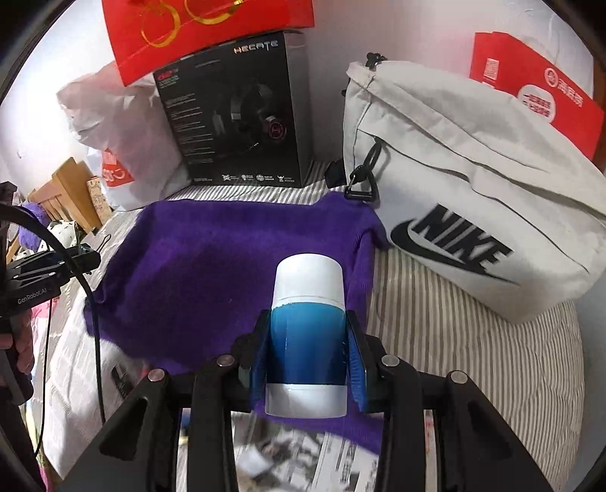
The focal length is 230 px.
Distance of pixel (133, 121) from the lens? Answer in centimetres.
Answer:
About 23.6 centimetres.
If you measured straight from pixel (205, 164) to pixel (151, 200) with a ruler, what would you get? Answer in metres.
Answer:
About 0.133 metres.
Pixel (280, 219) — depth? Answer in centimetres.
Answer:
About 27.3 centimetres.
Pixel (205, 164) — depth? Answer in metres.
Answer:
About 0.342 metres.
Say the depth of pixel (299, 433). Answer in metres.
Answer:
About 0.154 metres.
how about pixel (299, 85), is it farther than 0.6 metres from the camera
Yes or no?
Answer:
No.
